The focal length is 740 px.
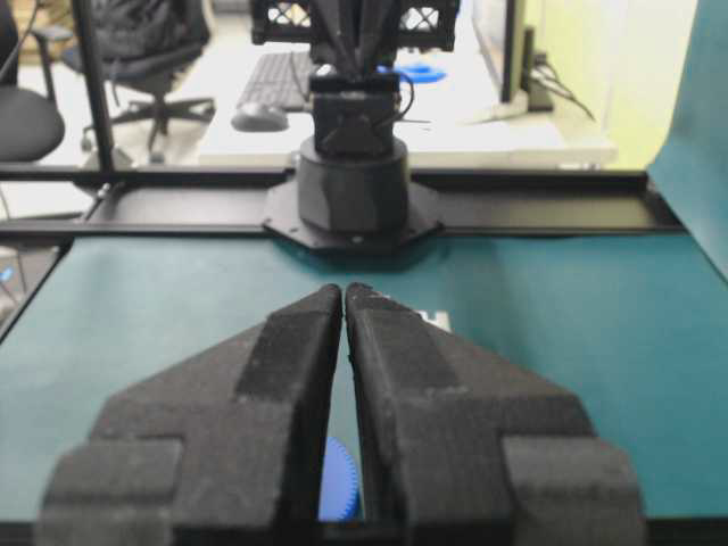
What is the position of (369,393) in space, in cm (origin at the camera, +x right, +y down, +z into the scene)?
(0.1, 1.3, 8.6)

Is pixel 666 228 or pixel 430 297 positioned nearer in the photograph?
pixel 430 297

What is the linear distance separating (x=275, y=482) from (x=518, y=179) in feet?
2.911

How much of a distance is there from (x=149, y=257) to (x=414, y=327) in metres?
0.684

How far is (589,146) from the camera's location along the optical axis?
1125 mm

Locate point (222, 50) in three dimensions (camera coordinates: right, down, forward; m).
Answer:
(-0.755, -1.285, 4.070)

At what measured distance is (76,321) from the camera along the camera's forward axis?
638 millimetres

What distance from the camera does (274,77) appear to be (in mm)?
1314

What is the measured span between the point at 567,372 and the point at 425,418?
0.554m

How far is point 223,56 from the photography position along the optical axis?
157.39 inches

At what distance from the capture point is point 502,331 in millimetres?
642

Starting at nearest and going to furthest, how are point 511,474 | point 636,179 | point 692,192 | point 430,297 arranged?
point 511,474 → point 430,297 → point 692,192 → point 636,179

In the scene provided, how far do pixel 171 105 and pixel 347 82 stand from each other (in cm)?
257.6

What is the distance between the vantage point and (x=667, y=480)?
1.661 ft

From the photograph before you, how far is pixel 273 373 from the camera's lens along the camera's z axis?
7.8 centimetres

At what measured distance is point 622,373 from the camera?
1.959 feet

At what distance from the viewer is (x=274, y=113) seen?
1.107 m

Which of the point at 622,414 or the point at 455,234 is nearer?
the point at 622,414

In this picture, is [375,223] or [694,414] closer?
[694,414]

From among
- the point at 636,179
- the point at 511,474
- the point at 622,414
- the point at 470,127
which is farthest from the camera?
the point at 470,127

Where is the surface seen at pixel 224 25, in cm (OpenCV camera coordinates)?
(-79.8, -152.9, 437.4)

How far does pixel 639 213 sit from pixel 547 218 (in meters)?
0.114

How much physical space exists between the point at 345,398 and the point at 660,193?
1.775ft
